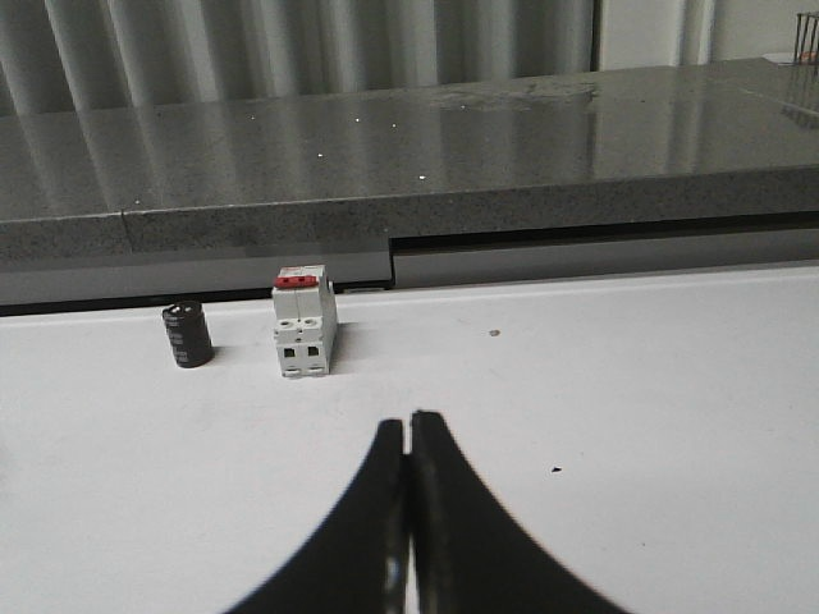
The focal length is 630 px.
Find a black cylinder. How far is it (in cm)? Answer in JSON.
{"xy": [186, 326], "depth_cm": 48.6}
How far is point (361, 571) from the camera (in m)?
0.068
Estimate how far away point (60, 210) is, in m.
0.568
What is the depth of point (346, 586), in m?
0.065
